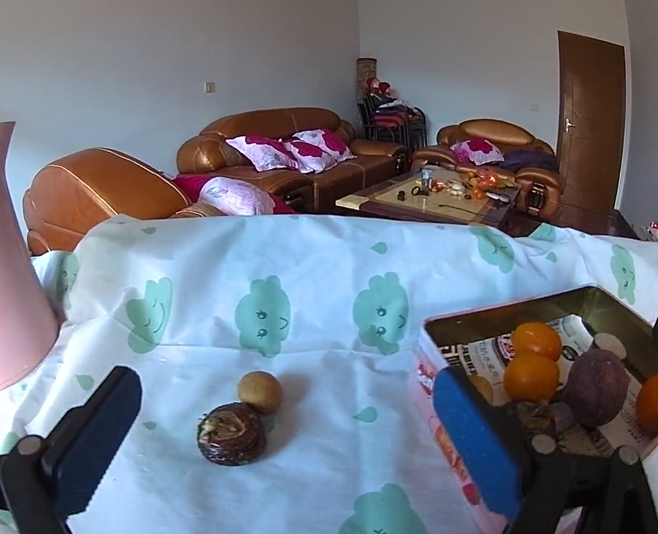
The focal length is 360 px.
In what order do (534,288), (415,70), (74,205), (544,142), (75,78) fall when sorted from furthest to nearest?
(415,70) > (544,142) > (75,78) > (74,205) > (534,288)

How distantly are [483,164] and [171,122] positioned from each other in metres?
2.784

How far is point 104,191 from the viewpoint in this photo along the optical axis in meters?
0.936

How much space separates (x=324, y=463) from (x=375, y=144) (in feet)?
11.930

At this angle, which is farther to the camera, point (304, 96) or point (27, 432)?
point (304, 96)

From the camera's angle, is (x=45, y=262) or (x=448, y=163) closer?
(x=45, y=262)

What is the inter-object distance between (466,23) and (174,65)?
3.400 meters

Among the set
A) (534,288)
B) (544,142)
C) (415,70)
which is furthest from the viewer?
(415,70)

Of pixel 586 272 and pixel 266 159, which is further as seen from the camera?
pixel 266 159

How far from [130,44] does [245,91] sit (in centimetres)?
116.2

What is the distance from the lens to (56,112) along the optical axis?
152.1 cm

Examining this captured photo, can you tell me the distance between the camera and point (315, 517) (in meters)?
0.140

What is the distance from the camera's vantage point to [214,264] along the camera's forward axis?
282 mm

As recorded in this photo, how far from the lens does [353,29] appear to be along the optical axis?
153.09 inches

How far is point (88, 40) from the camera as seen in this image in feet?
4.964

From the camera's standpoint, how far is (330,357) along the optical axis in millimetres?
244

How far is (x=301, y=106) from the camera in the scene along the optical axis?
11.257 feet

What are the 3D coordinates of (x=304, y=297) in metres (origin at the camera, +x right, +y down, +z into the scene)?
(-0.019, 0.024, 0.276)

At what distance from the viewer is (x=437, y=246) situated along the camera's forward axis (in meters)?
0.292

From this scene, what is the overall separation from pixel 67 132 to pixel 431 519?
7.935 ft

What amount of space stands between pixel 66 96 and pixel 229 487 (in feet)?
7.816

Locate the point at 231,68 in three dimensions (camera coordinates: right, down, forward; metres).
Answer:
(-0.783, -1.693, 2.584)

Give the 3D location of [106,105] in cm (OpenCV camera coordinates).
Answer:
(-142.2, -107.3, 179.7)
